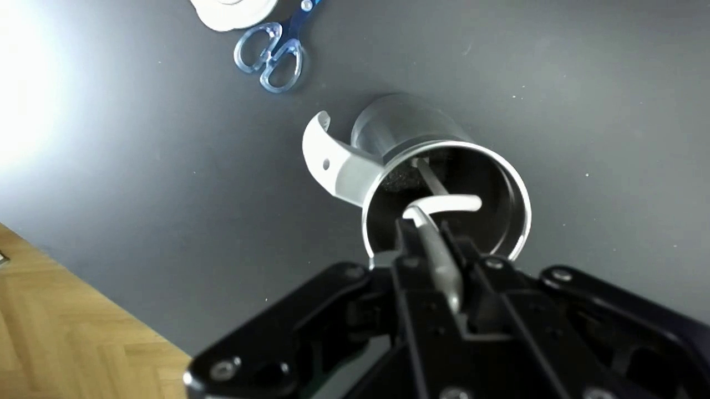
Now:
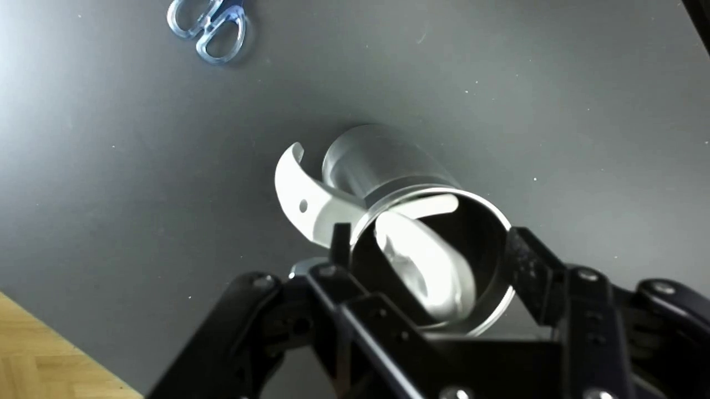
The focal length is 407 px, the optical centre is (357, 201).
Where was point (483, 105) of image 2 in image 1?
[531, 107]
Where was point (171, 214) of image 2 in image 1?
[246, 227]
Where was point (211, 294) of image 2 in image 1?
[284, 296]
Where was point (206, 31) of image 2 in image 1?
[268, 64]
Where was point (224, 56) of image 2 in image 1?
[285, 85]
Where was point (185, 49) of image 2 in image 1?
[250, 82]
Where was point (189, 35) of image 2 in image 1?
[253, 70]
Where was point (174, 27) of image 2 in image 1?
[240, 64]
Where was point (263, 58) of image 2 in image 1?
[319, 83]
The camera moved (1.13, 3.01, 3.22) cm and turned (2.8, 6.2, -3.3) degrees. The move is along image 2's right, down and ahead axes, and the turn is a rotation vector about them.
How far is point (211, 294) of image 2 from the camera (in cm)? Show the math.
Match in image 1: (284, 296)
Lens distortion: small
Corrected for the turn = (284, 296) rotated by (-2.8, -6.2, 3.3) degrees = (230, 314)
Disparity in y = 314 - 294 = 20 px
Pixels from centre = 314 - 201 = 113 px
Depth = (focal length * move down - pixels from centre * move ahead) / disparity = (407 * 3.01 - 113 * 3.22) / 20 = (1225.07 - 363.86) / 20 = 861.21 / 20 = 43.1 cm
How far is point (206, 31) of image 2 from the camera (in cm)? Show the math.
Match in image 1: (268, 64)
Lens distortion: small
Corrected for the turn = (268, 64) rotated by (-2.8, -6.2, 3.3) degrees = (230, 76)
Disparity in y = 76 - 31 = 45 px
Pixels from centre = 76 - 201 = -125 px
Depth = (focal length * move down - pixels from centre * move ahead) / disparity = (407 * 3.01 - (-125) * 3.22) / 45 = (1225.07 - (-402.5)) / 45 = 1627.57 / 45 = 36.2 cm
